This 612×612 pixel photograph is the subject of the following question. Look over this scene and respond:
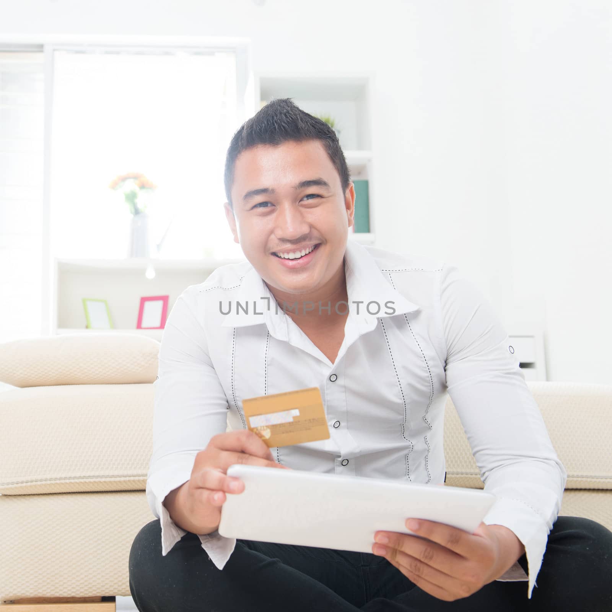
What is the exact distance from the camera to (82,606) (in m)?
1.17

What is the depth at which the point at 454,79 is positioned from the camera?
137 inches

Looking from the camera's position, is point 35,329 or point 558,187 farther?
point 35,329

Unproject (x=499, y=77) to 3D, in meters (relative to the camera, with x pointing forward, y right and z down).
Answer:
(3.34, 1.02, -1.21)

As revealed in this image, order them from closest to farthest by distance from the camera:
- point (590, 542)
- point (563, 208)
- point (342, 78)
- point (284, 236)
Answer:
point (590, 542), point (284, 236), point (563, 208), point (342, 78)

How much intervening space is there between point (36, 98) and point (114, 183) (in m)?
0.77

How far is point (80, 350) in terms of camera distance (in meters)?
1.34

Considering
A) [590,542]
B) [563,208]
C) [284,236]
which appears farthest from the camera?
[563,208]

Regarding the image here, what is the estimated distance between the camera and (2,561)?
115cm

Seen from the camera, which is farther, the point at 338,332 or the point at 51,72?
the point at 51,72

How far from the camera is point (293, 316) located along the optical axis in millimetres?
1117

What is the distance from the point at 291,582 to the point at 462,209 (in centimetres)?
286

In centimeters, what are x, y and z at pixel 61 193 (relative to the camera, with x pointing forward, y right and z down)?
(330, -128, -59)

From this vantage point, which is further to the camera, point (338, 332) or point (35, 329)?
point (35, 329)

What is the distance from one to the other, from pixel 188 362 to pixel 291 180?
34cm

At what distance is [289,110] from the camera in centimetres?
110

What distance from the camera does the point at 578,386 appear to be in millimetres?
1307

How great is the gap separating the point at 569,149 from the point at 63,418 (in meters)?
2.22

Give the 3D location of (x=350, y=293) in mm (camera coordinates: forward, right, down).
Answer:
(1082, 76, -21)

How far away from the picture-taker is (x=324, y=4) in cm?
339

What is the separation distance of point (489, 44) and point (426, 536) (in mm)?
3359

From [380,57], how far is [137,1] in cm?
131

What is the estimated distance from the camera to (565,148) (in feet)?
8.54
